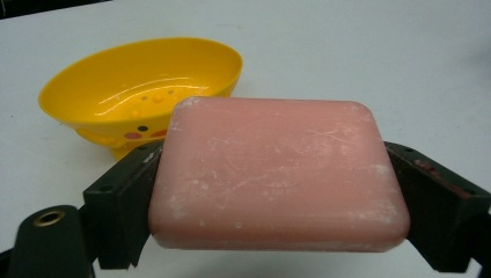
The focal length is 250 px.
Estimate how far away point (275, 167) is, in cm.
7.4
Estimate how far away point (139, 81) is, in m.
0.192
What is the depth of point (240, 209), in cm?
6.8
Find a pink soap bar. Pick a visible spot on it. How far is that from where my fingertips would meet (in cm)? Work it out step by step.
Where the fingertips would meet: at (267, 155), depth ≈ 11.4 cm
Pink soap bar: at (277, 182), depth ≈ 7.2 cm
Forward = object depth − fingertip depth = 7.2 − 11.4 = -4.2 cm
Right of the fingertips ≈ -0.1 cm
Down from the fingertips ≈ 0.5 cm
Distance = √(forward² + right² + down²) = √((-4.2)² + (-0.1)² + 0.5²) = 4.2 cm
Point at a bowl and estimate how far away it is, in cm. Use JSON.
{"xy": [111, 96], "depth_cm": 18.5}
